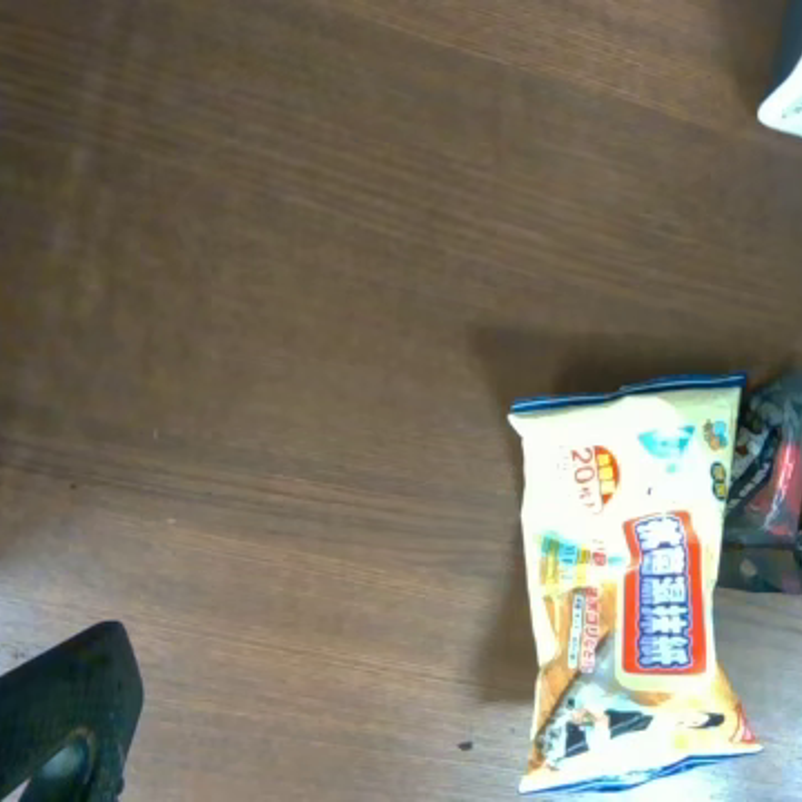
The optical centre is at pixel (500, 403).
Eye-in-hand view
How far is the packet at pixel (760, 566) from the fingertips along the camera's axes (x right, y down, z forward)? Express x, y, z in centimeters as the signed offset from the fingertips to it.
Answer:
(15.1, 6.0, 31.9)
